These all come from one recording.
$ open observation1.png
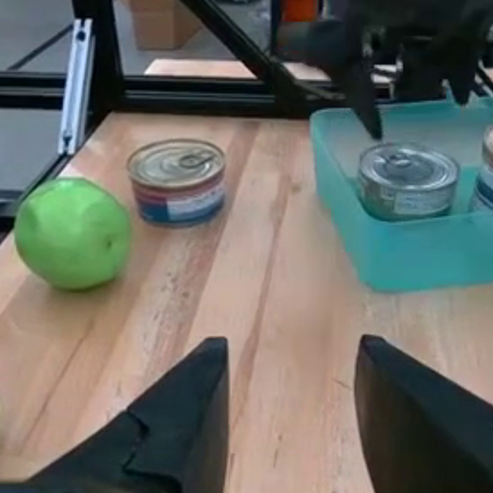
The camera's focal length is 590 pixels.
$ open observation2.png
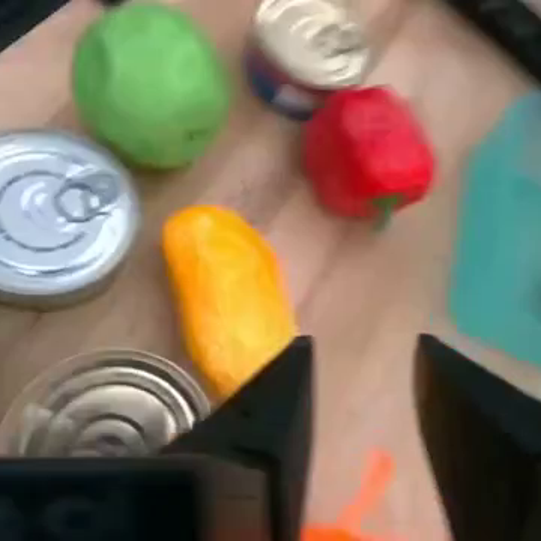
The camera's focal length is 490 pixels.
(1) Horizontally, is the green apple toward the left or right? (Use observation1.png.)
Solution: Left
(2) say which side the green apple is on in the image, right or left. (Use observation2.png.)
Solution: Left
